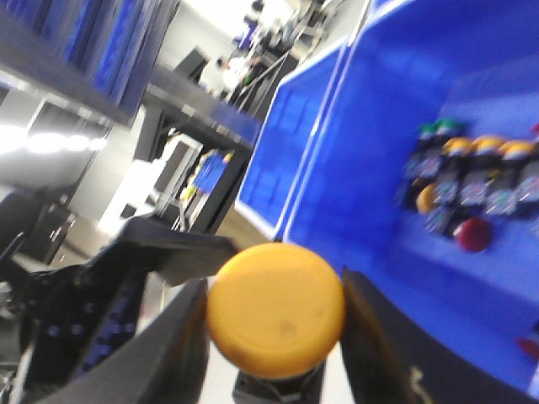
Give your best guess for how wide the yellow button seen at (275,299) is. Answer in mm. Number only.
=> 33
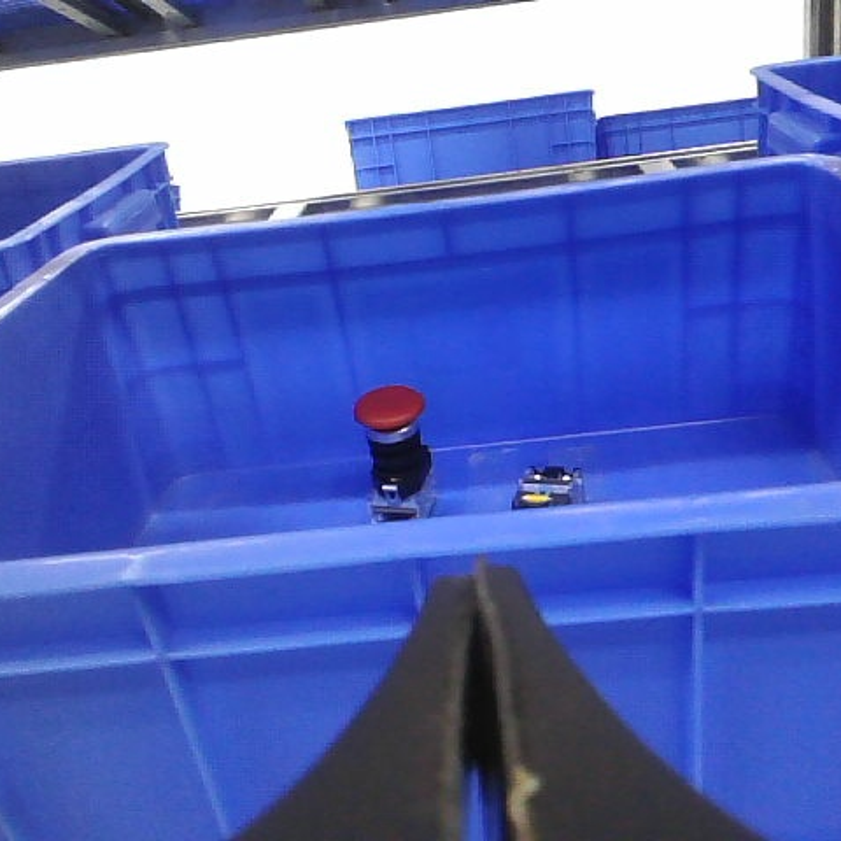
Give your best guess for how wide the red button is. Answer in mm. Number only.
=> 36
